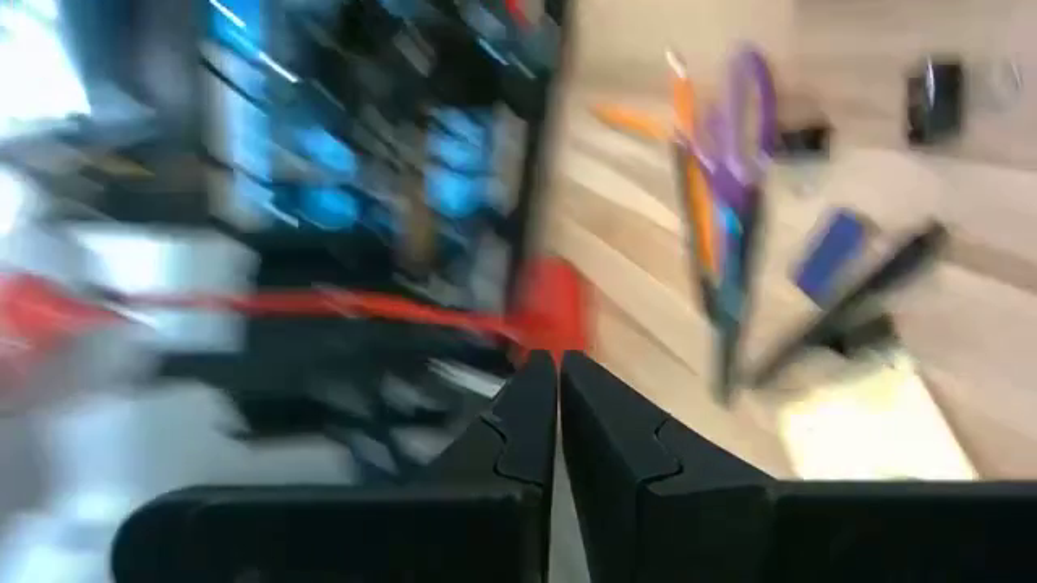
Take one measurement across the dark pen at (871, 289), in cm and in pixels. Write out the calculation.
Actual size ~ 13.4 cm
Edge pixels: (757, 384), (946, 228)
Size in pixels = sqrt((946 - 757)**2 + (384 - 228)**2) = 245 px
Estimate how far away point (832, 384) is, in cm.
28.3
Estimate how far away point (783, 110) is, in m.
0.31
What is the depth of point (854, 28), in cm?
27.0
